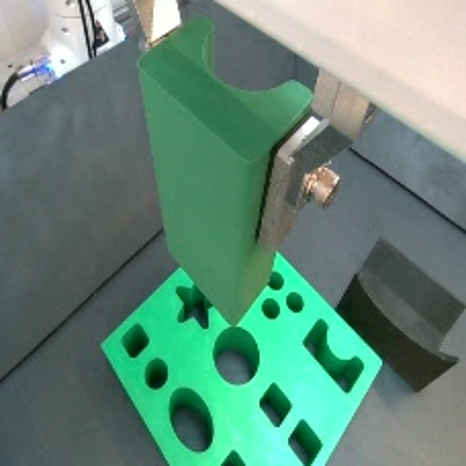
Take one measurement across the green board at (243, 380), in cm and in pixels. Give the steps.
Actual size ~ 23.0 cm
Edge pixels: (165, 455), (325, 303)
Size in the image = sqrt((325 - 165)**2 + (455 - 303)**2) = 221 px
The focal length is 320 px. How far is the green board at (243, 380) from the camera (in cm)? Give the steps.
Depth = focal length * actual size / size in the image = 320 * 23.0 / 221 = 33.3 cm
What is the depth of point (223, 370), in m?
0.404
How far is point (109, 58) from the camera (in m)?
0.383
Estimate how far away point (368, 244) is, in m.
0.501
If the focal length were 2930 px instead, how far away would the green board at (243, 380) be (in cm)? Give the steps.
Depth = focal length * actual size / size in the image = 2930 * 23.0 / 221 = 304.9 cm
